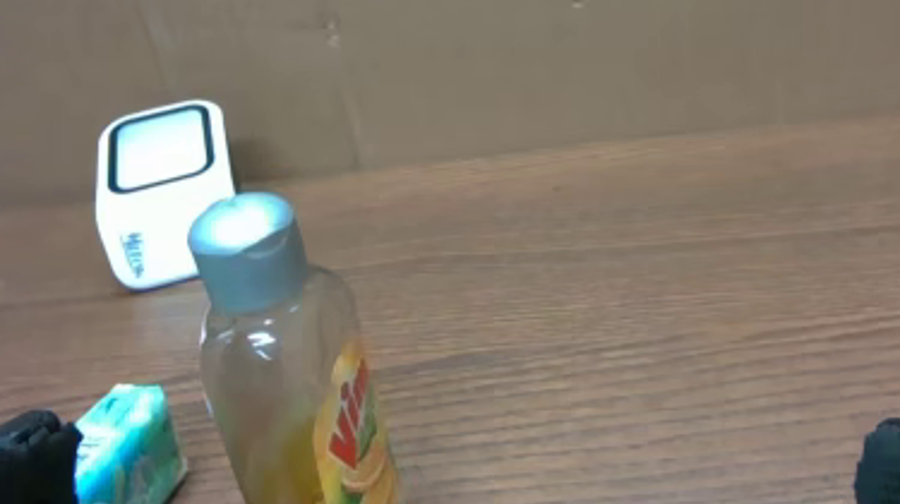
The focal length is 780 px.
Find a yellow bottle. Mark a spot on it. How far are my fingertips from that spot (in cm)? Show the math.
Where the fingertips would meet: pixel (486, 455), depth ≈ 9.5 cm
Yellow bottle: pixel (284, 361), depth ≈ 22.8 cm
Forward = object depth - fingertip depth = 22.8 - 9.5 = 13.3 cm
Right of the fingertips ≈ -5.9 cm
Down from the fingertips ≈ 2.1 cm
Straight-line distance = √(forward² + right² + down²) = √(13.3² + (-5.9)² + 2.1²) = 14.7 cm
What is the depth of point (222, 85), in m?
0.645
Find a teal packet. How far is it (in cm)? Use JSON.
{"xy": [128, 471], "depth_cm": 32.0}
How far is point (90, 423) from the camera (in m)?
0.329
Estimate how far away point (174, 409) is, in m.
0.409
